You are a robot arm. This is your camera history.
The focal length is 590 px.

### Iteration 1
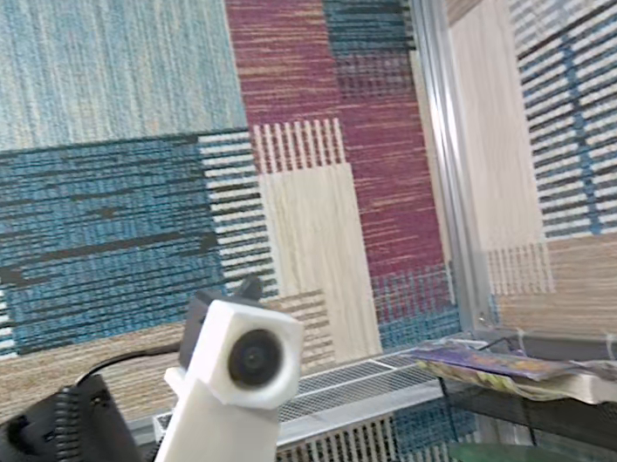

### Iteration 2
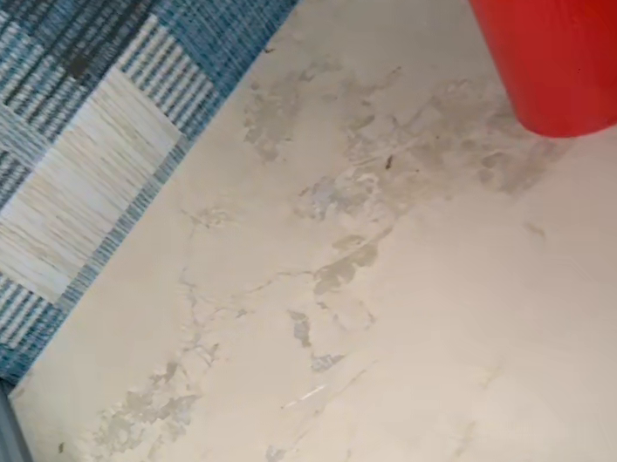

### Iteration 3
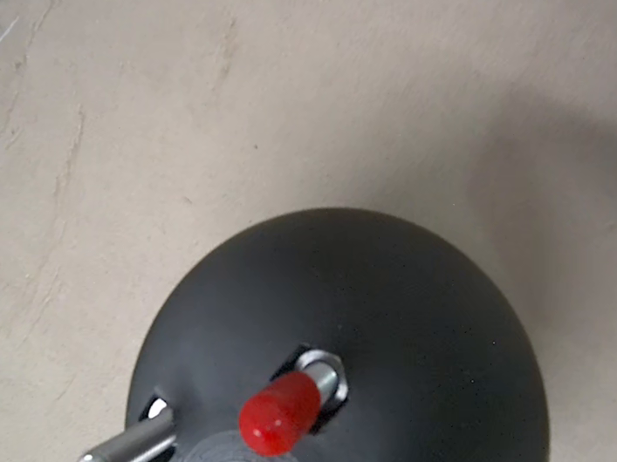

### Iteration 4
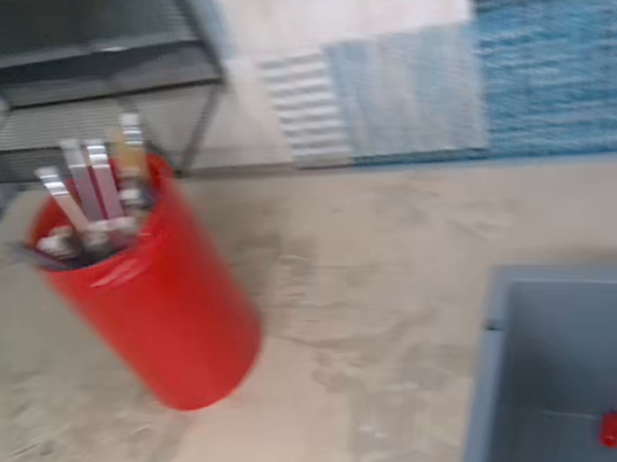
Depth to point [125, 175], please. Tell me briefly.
That's 16.4 inches.
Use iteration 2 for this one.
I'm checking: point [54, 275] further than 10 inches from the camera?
yes
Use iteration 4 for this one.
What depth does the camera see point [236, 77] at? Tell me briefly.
23.6 inches, roughly.
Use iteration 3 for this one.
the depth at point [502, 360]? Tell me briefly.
I'd estimate 5.2 inches.
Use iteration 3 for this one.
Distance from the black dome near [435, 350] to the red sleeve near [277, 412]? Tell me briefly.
I get 1.7 inches.
